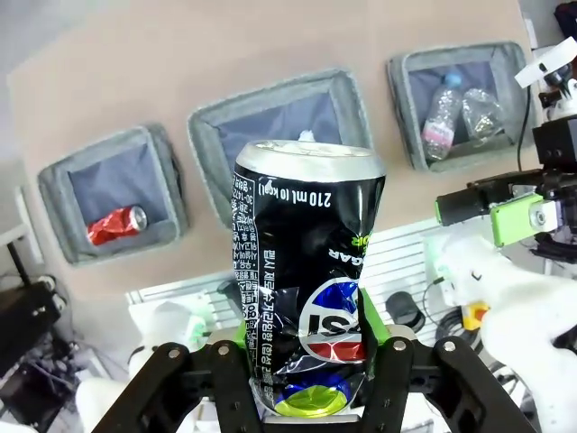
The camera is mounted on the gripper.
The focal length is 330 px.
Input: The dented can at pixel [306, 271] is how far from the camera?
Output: Approximately 10.6 centimetres
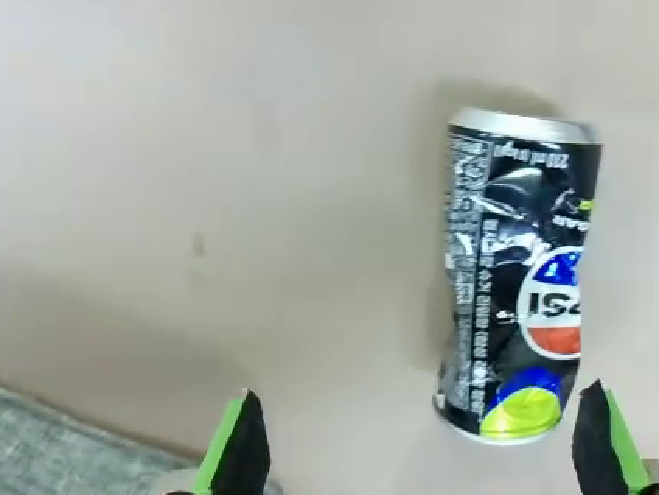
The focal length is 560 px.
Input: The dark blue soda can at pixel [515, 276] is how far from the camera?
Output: Approximately 16.6 centimetres
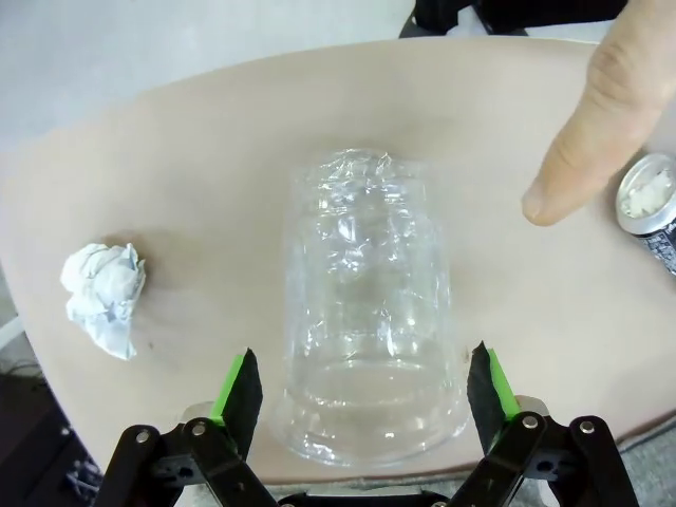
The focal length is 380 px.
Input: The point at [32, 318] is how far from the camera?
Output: Approximately 21.8 centimetres
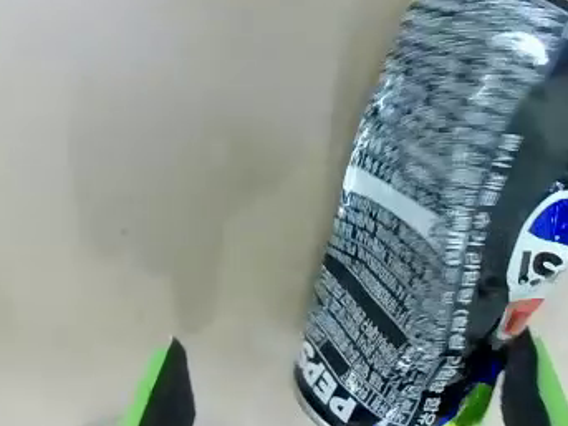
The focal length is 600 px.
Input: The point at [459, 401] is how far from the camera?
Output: Approximately 13.2 centimetres
